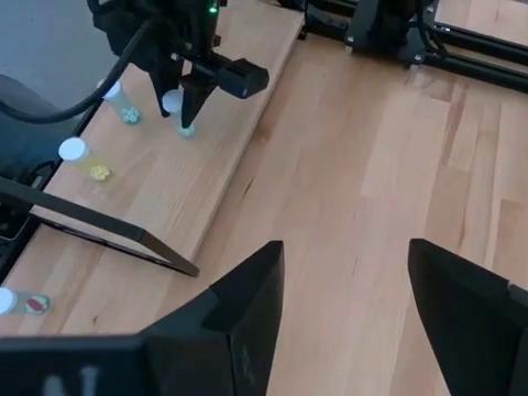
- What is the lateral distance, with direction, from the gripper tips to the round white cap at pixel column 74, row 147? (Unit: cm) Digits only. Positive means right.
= -26.6
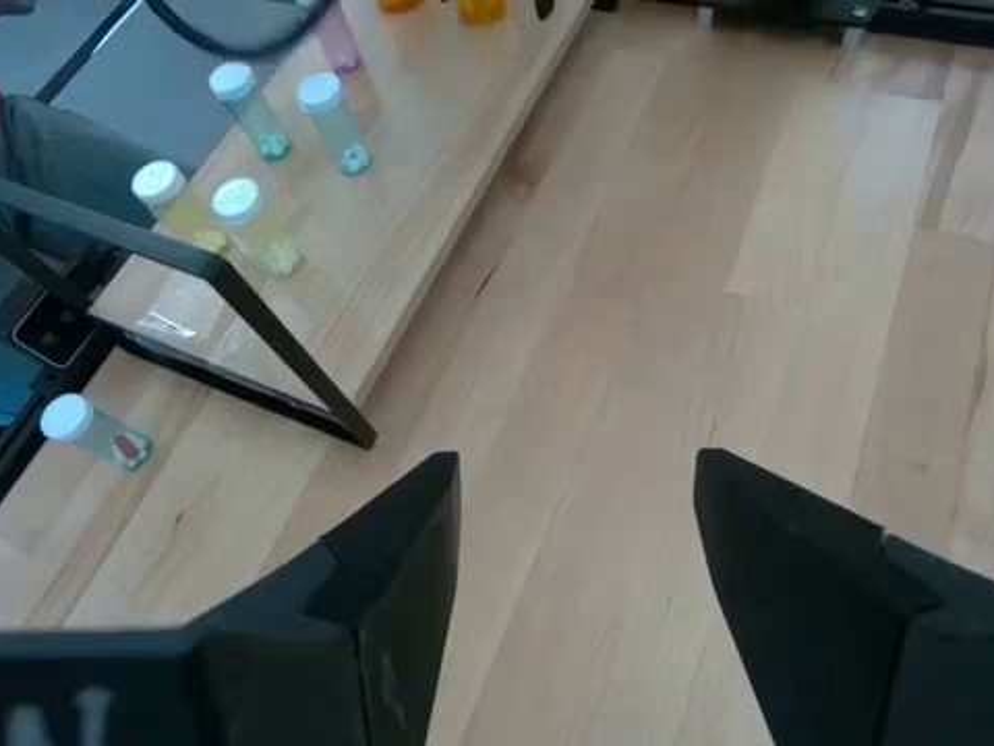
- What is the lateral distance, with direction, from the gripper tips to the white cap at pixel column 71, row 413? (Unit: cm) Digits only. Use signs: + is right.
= -25.9
